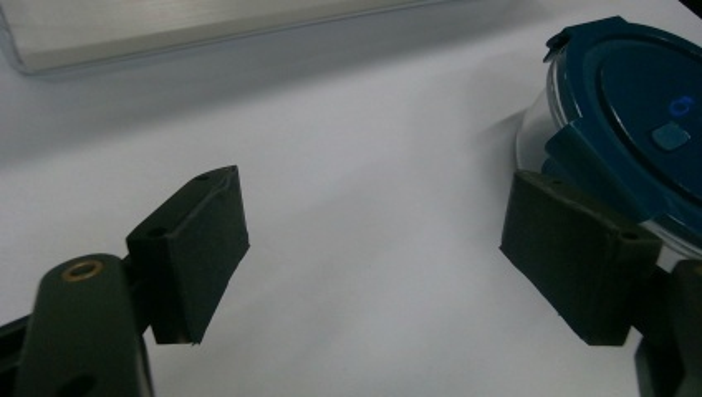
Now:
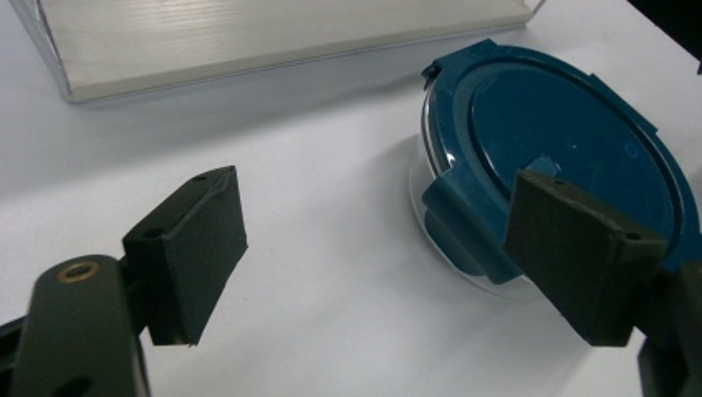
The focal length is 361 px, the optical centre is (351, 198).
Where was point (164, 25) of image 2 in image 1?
out of view
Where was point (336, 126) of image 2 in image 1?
[327, 96]
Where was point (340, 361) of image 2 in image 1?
[337, 351]
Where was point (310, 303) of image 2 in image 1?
[302, 288]
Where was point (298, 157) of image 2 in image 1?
[286, 130]
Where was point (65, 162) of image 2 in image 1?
[19, 140]
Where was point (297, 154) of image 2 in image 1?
[284, 127]
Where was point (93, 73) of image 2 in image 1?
[48, 39]
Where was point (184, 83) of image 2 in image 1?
[156, 51]
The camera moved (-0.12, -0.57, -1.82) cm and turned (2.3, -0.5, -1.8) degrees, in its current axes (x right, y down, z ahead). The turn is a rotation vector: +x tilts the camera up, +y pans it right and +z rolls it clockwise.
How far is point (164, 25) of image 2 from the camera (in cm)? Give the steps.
In image 1: out of view, so can't triangulate
Depth ≈ 22.2 cm
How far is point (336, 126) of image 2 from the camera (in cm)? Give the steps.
In image 1: (327, 96)
Lens distortion: small
Corrected for the turn = (327, 96) rotated by (-2.3, 0.5, 1.8) degrees = (333, 111)
Parallax in y = 111 − 126 = -15 px
Pixels from centre = 111 − 198 = -87 px
Depth = (focal length × move down − pixels from centre × move ahead) ÷ parallax = (361 × (-0.57) − (-87) × (-1.82)) ÷ (-15) = (-205.77 − 158.34) ÷ (-15) = -364.11 ÷ (-15) = 24.3 cm
